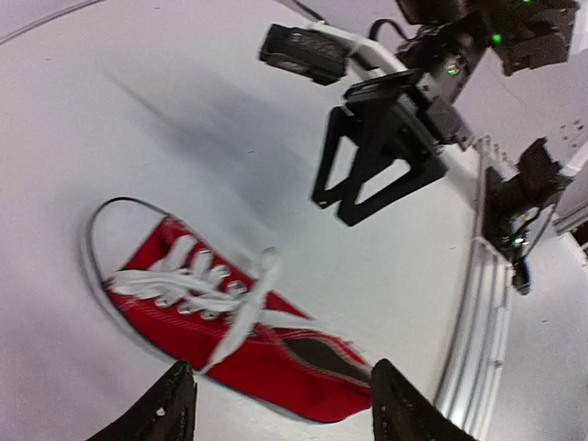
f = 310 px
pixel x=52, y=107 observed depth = 25.9 centimetres
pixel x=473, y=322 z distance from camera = 32.0 centimetres
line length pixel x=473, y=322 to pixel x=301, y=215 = 25.1 centimetres
